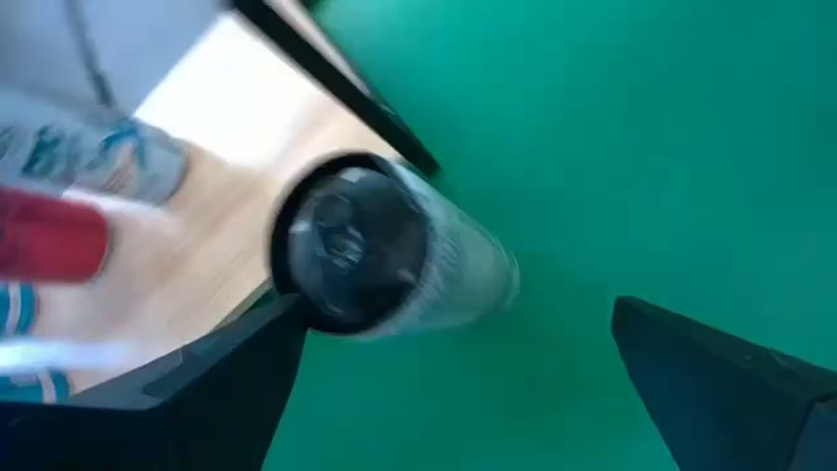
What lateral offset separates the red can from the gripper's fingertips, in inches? left 10.5in
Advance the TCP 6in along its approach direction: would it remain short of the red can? yes
